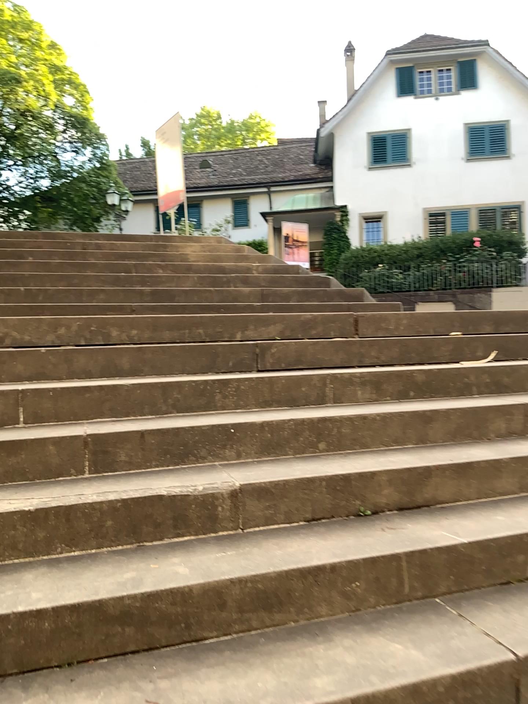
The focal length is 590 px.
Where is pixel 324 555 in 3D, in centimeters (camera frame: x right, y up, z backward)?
(17, -57, -159)

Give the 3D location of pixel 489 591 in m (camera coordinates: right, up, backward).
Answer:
(0.65, -0.71, -1.69)

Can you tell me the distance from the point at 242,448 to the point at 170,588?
2.70ft

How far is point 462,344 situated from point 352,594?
1.99 m

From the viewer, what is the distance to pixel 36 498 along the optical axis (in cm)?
175

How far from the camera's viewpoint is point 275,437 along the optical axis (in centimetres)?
229

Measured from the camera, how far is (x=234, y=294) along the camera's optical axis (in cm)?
469

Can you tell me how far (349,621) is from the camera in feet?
4.99

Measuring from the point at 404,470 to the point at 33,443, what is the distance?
1323 mm

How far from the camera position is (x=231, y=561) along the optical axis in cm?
157

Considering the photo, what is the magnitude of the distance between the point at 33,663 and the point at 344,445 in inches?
49.8

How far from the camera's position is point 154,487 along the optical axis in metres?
1.87

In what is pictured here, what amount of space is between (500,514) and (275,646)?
885 mm

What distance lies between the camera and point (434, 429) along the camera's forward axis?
2.34m

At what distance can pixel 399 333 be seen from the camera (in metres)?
3.31

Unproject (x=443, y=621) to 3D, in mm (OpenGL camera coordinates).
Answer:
(454, -700, -1489)

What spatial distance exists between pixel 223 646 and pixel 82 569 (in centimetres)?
42

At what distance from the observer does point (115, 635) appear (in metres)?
1.44
